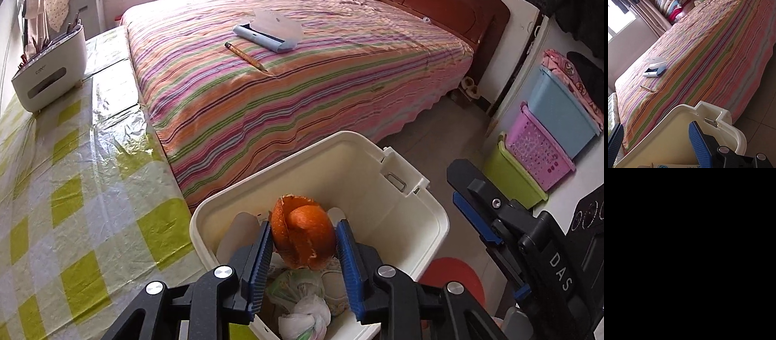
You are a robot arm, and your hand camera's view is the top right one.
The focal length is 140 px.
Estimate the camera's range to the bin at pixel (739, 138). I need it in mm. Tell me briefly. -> The z-distance from the camera to the bin at pixel (739, 138) is 143mm.
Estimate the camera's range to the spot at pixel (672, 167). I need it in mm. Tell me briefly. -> The z-distance from the camera to the spot at pixel (672, 167) is 235mm.
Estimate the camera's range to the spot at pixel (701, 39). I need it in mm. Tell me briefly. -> The z-distance from the camera to the spot at pixel (701, 39) is 518mm.
